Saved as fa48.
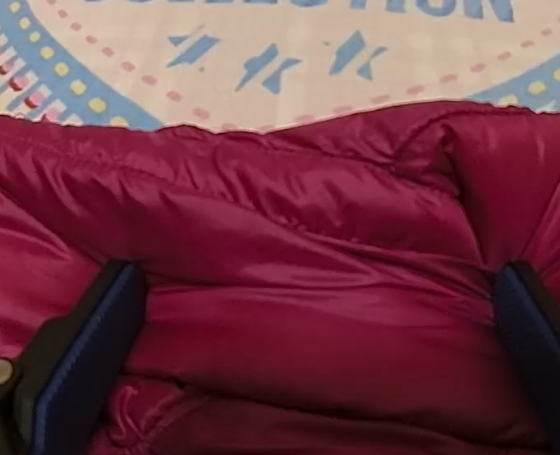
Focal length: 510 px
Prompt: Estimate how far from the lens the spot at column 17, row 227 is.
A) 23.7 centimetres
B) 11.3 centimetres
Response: B

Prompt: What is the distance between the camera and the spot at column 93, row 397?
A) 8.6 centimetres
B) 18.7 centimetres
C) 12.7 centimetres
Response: A

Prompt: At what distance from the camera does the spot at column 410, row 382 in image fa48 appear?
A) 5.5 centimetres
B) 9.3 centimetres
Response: B

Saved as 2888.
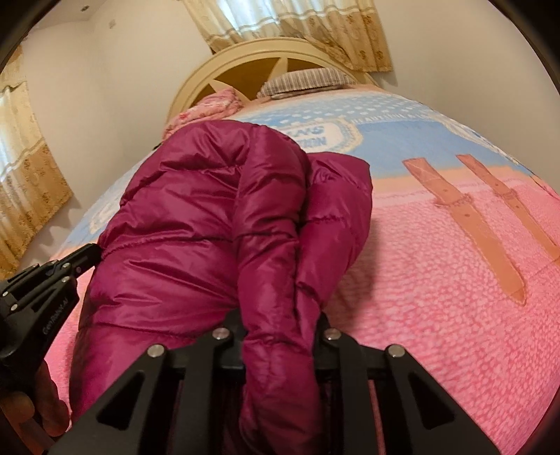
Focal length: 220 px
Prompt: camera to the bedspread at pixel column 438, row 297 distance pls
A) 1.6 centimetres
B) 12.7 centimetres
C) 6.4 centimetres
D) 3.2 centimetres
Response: B

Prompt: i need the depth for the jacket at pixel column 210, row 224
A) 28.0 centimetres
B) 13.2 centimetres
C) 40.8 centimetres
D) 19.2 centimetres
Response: B

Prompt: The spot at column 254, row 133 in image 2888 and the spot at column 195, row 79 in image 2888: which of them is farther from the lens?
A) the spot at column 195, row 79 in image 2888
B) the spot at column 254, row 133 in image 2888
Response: A

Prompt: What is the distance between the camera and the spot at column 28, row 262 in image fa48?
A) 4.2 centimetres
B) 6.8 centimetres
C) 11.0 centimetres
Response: C

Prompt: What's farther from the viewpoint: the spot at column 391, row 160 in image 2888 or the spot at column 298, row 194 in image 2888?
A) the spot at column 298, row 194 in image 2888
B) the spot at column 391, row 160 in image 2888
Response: B

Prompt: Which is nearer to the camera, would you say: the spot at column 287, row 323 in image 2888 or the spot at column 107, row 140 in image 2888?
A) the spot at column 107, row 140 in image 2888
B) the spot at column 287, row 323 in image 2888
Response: B

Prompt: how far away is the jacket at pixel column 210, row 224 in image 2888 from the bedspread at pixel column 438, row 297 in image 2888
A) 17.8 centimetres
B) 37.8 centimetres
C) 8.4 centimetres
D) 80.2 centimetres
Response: A

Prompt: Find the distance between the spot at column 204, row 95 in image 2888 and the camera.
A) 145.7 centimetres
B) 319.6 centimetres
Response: A

